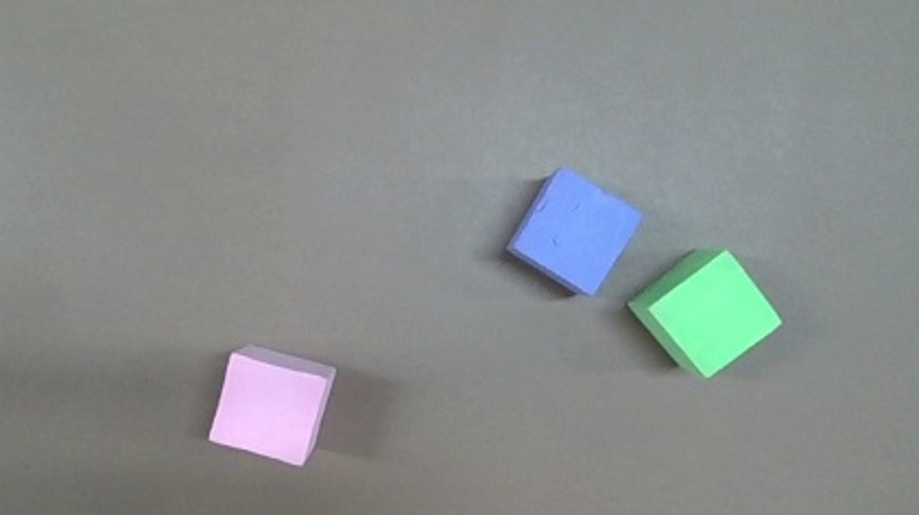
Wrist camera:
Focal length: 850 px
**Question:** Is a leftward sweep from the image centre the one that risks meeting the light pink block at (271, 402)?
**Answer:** yes

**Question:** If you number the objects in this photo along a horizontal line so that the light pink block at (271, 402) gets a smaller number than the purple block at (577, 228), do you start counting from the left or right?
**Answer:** left

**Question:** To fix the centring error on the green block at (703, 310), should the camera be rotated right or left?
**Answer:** right

